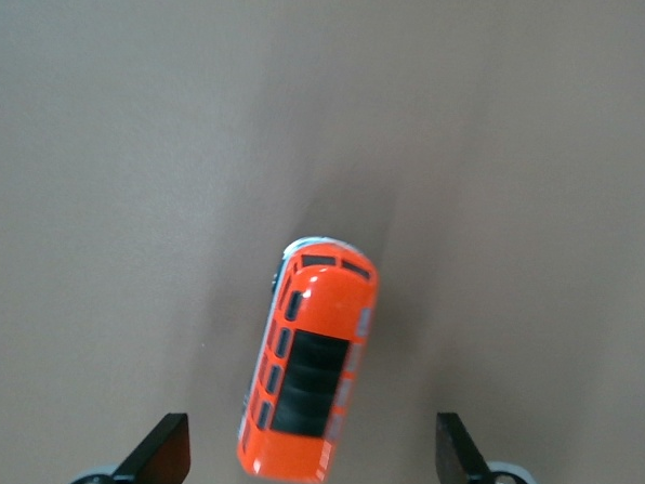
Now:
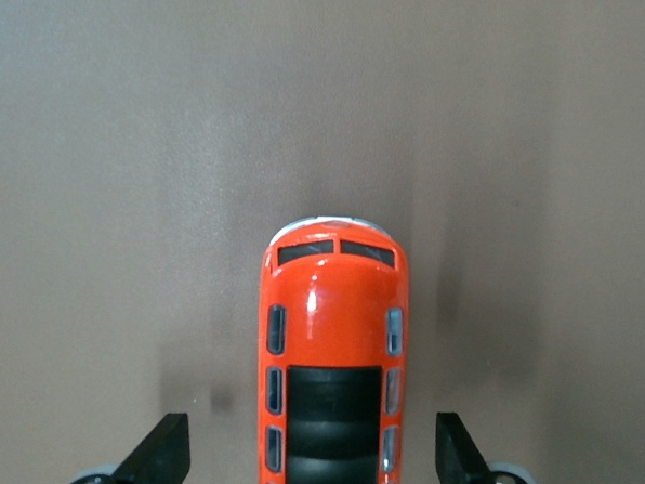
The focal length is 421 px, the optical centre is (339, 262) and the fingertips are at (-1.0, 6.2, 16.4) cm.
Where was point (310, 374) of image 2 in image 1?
[307, 337]
